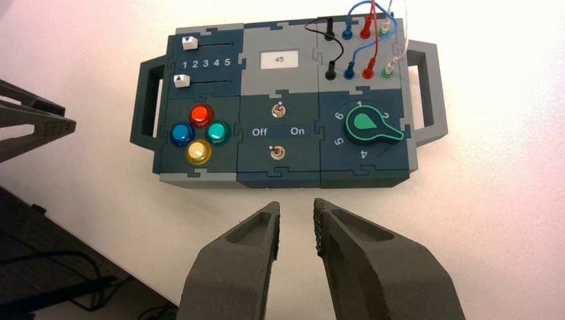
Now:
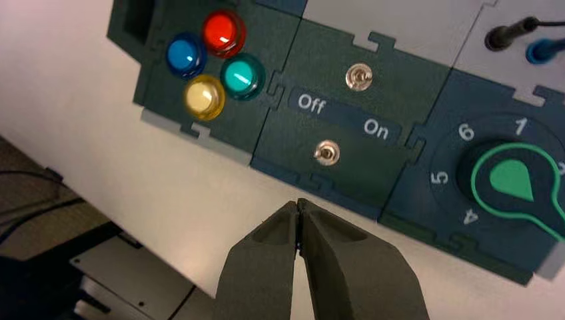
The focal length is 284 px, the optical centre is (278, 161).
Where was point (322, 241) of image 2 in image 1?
on the gripper
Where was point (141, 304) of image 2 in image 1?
out of view
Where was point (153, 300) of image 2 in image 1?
out of view
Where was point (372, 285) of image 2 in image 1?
on the gripper
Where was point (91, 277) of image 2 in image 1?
out of view
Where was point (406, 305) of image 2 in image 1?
on the gripper
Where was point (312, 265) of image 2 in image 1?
on the gripper
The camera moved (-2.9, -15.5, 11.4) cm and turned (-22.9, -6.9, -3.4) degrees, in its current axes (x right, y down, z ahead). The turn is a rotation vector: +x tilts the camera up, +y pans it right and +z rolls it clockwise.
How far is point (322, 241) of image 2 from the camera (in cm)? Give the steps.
Match in image 1: it moves with the camera, so can't triangulate
Depth ~ 9.0 cm
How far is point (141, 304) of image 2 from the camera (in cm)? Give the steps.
Match in image 1: out of view, so can't triangulate
Depth ~ 50.7 cm
